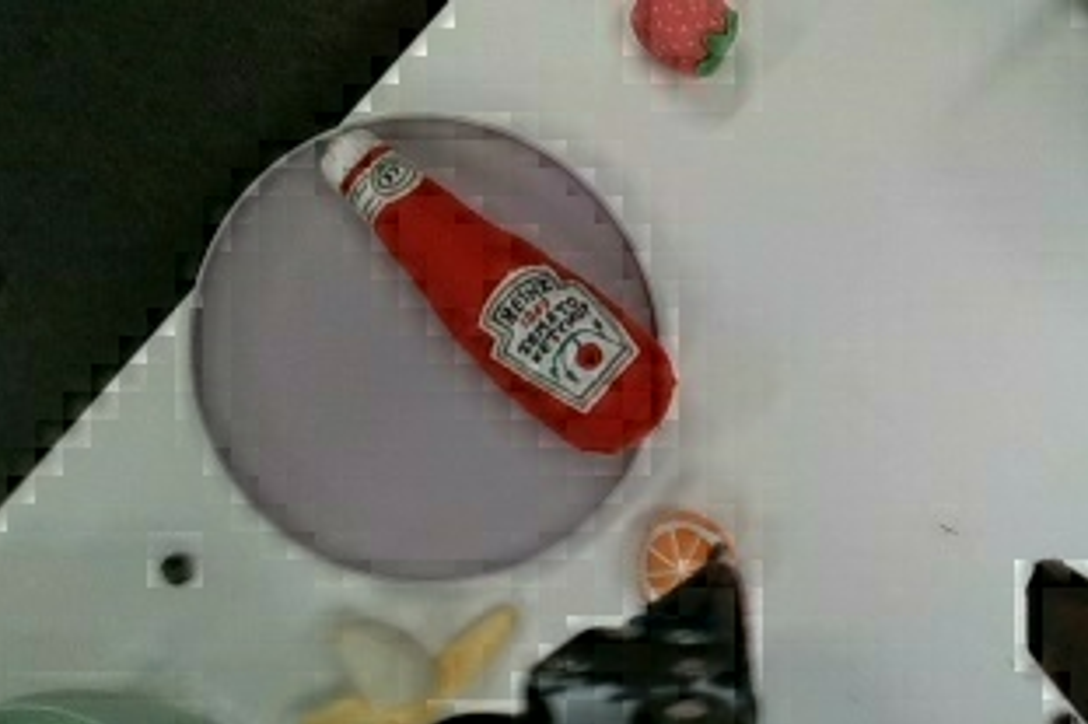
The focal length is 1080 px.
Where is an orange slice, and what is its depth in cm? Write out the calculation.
Position in the image: (680, 547)
Opposite edges: (636, 573), (709, 518)
Span in pixels = sqrt((709 - 636)^2 + (573 - 518)^2) = 91 px
True span: about 5.0 cm
Distance = focal length * true span / span in pixels = 1080 * 5.0 / 91 = 59.3 cm
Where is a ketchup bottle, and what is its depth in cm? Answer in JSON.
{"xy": [509, 316], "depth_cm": 53.9}
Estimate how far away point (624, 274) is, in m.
0.591
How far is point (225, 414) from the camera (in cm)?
57.3
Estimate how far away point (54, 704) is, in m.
0.566
